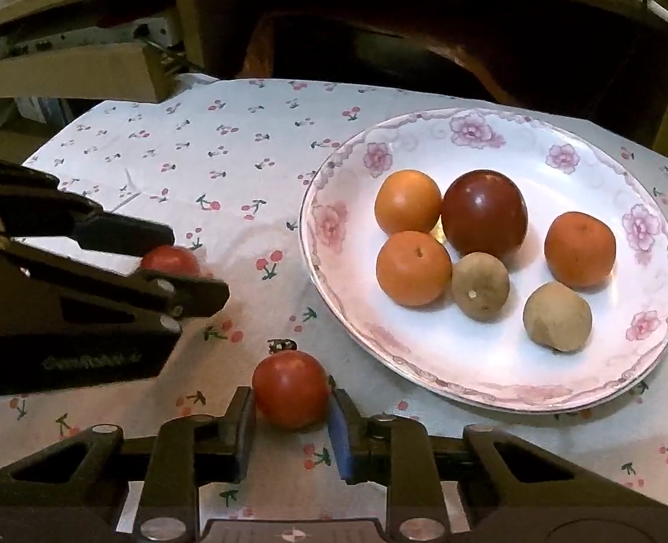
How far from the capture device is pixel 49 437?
0.158 meters

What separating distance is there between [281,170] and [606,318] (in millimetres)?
200

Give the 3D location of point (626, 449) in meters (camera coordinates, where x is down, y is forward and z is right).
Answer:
(0.069, 0.139, 0.120)

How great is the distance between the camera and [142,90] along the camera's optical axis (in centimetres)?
34.7

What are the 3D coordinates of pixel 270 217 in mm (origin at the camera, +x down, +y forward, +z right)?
(-30, 240, -34)

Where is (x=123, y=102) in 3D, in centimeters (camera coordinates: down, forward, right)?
(-16.4, 36.4, -19.6)

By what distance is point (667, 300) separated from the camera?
0.486ft

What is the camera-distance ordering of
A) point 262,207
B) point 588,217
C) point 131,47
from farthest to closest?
point 131,47, point 262,207, point 588,217

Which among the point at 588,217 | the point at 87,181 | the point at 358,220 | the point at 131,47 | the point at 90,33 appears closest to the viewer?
the point at 588,217

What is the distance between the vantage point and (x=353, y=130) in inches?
11.48

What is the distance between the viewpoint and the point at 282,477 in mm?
149

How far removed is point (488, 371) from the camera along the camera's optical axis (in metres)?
0.163

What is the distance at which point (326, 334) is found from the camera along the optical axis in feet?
0.616

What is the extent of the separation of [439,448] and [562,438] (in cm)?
9.6

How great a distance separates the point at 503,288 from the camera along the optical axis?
0.550 ft

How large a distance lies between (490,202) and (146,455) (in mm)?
158

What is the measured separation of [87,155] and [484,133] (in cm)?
28.9

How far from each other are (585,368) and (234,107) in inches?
11.81

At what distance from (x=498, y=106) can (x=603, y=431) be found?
233 mm

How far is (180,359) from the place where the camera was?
0.185m

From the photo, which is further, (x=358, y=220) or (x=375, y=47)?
(x=375, y=47)

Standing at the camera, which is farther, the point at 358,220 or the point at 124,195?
the point at 124,195

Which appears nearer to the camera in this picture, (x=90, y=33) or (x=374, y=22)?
(x=374, y=22)
